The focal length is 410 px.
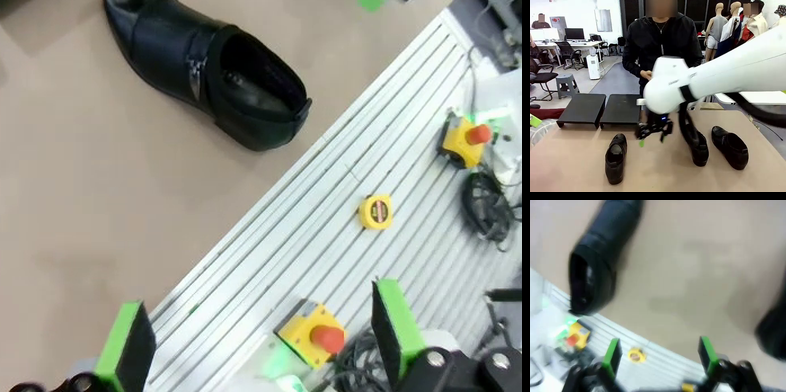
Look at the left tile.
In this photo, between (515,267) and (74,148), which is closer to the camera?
(74,148)

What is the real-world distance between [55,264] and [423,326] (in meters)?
0.65

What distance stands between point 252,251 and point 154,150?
9.64 inches

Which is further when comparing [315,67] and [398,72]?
[398,72]

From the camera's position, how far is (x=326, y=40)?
0.54 meters

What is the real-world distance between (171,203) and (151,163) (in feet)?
0.16

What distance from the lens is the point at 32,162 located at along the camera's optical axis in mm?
378

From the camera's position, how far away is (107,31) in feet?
1.38

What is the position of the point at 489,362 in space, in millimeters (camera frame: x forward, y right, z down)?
(87, 58, 43)

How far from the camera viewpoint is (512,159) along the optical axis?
820 mm

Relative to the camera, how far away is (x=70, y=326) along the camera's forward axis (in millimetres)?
375

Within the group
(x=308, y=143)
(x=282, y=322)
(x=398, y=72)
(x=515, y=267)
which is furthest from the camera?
(x=515, y=267)

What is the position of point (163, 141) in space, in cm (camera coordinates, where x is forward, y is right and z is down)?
(43.6, -10.6, -5.9)

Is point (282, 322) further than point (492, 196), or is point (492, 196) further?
point (492, 196)

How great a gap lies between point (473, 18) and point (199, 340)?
8.124 ft

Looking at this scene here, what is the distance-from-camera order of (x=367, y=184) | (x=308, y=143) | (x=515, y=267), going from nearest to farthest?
1. (x=308, y=143)
2. (x=367, y=184)
3. (x=515, y=267)

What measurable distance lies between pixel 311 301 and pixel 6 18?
558 millimetres

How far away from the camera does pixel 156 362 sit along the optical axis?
0.54m

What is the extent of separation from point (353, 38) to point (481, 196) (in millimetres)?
462

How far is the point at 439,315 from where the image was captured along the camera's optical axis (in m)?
0.74

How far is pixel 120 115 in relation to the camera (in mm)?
420

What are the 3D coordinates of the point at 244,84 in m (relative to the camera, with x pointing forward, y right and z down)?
(0.434, -0.018, -0.121)

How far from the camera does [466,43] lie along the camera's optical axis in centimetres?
86.0
